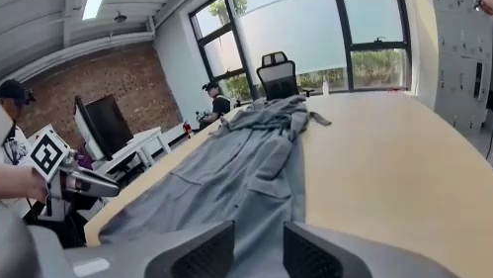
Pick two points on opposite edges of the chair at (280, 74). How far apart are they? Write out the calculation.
Real size ≈ 46.9 cm
Edge pixels: (260, 80), (295, 71)
Size in pixels = √((295 - 260)² + (80 - 71)²) = 36 px
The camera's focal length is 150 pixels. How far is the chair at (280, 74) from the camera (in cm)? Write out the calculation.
Distance from the camera = focal length · real size / size in pixels = 150 · 46.9 / 36 = 195.4 cm
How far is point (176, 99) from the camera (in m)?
3.23
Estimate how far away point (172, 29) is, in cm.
222.3
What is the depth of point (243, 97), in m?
2.89
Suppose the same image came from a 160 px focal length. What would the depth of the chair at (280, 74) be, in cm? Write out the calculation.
Distance from the camera = focal length · real size / size in pixels = 160 · 46.9 / 36 = 208.4 cm
